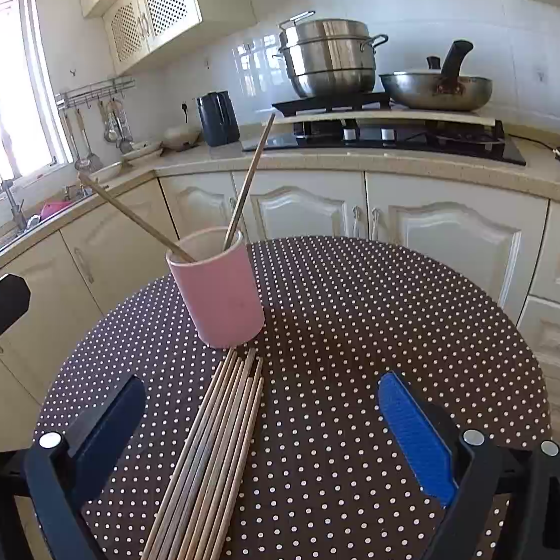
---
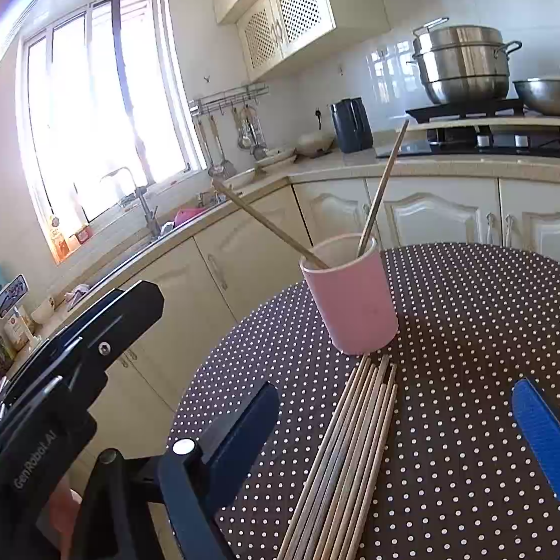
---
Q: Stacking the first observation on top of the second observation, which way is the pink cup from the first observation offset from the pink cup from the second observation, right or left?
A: left
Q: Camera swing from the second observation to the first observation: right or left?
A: right
